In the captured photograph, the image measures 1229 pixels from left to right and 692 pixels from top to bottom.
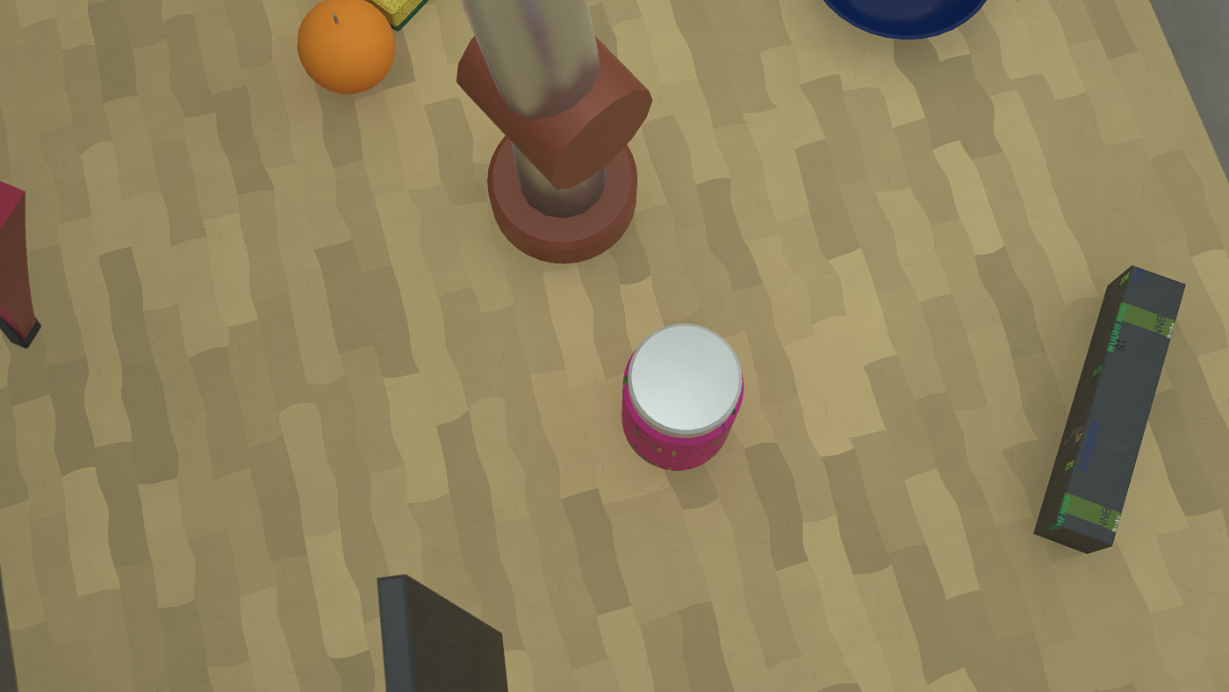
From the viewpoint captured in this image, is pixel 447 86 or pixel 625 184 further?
pixel 447 86

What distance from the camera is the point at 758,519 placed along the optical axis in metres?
0.816

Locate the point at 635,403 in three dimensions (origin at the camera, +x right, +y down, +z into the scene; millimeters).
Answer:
(12, 33, 725)

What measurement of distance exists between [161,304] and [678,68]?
0.391m

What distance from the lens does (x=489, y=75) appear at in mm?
698

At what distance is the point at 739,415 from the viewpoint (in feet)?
2.738

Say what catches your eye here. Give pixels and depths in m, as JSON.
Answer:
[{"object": "jar", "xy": [680, 396], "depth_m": 0.724}]

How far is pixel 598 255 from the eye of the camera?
86.0 cm

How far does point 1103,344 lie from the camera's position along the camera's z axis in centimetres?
81.4

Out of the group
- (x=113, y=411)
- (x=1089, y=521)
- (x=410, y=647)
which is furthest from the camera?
(x=113, y=411)

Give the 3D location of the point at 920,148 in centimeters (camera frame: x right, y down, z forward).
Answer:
(21.3, -13.7, 88.6)

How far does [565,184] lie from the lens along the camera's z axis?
2.389ft

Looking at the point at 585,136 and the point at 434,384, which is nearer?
the point at 585,136

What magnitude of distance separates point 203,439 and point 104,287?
0.422 ft

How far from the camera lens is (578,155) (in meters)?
0.706

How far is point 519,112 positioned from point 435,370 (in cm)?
21.8

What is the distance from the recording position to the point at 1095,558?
810 mm

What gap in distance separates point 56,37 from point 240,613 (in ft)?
1.425
